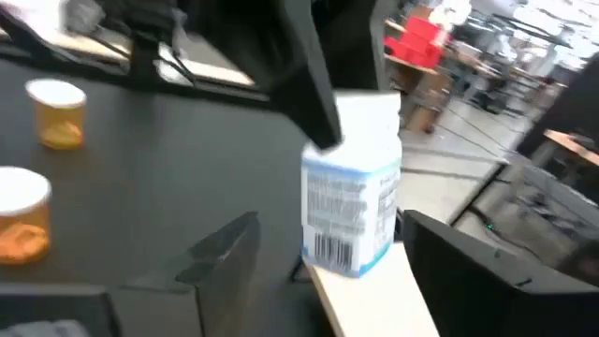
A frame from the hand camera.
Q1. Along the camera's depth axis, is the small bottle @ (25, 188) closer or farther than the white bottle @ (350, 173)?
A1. Farther.

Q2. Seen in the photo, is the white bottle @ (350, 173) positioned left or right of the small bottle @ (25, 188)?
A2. Right.

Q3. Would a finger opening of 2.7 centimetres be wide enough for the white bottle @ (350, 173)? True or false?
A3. False.

